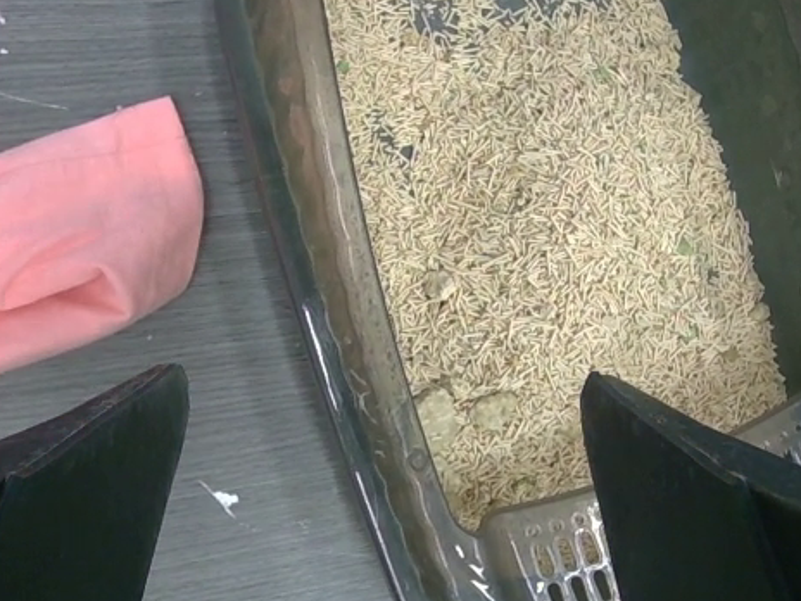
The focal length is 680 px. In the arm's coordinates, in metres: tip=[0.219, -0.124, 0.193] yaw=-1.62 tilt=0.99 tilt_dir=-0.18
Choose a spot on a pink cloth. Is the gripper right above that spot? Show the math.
Pink cloth: at (25, 254)
Spot straight below the gripper: (323, 376)
Gap right in the picture ≈ -0.119 m
Gap up in the picture ≈ 0.047 m
Picture right, in the arm's axes = (cos(yaw), sin(yaw)) = (cos(-1.62), sin(-1.62)) = (-0.049, -0.999)
Picture up, in the arm's axes = (-sin(yaw), cos(yaw)) = (0.999, -0.049)
Move = gap right × picture right + gap up × picture up = -0.119 × (-0.049, -0.999) + 0.047 × (0.999, -0.049) = (0.053, 0.117) m
Goal = tip + move = (0.219, -0.124) + (0.053, 0.117) = (0.272, -0.007) m
Distance to move = √(0.053² + 0.117²) = 0.128 m
Lined up (within 0.02 m)? 0.128 ≥ 0.02, so no
